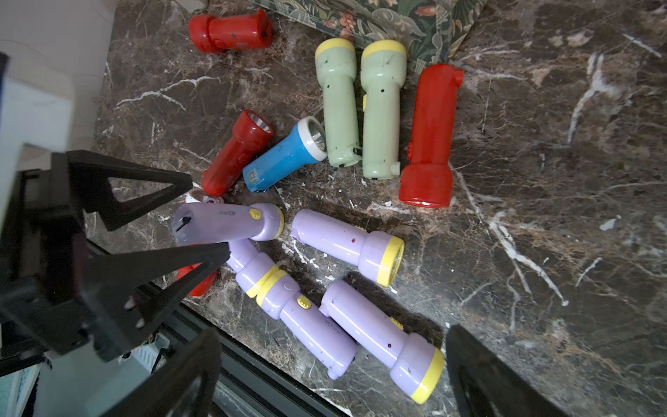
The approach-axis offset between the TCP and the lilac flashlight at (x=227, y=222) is 13.9 cm.
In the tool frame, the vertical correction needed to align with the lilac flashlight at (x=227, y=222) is 2.9 cm down.
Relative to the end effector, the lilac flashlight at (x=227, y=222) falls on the left.
